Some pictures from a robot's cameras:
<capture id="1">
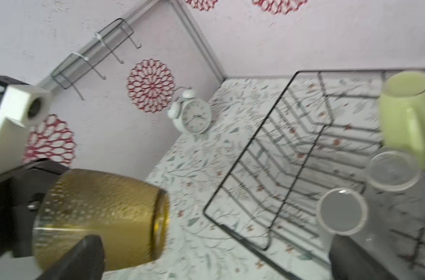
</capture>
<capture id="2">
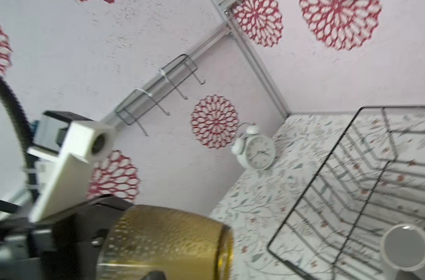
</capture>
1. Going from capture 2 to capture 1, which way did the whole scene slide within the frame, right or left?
left
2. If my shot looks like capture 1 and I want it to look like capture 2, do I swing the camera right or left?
left
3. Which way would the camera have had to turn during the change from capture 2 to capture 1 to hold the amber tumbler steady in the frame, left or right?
left
